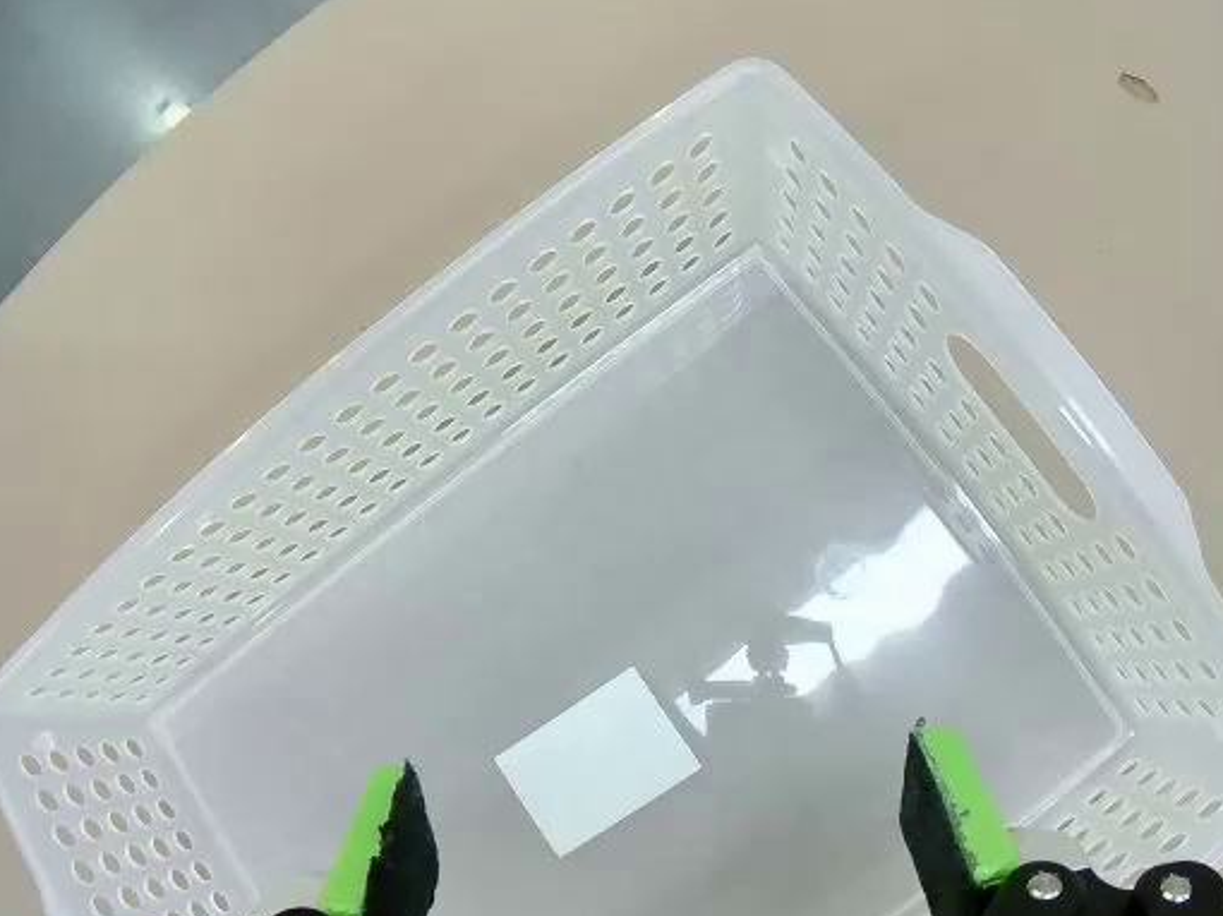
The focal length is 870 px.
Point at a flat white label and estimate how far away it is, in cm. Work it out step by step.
Pixel: (600, 758)
Endpoints: (564, 712), (632, 814)
Size in pixels = √((632 - 564)² + (814 - 712)²) = 123 px
True size ≈ 3.5 cm
Distance from the camera = focal length · true size / size in pixels = 870 · 3.5 / 123 = 24.8 cm
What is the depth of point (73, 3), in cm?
143.2
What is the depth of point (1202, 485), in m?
0.23
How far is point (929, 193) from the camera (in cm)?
24.9
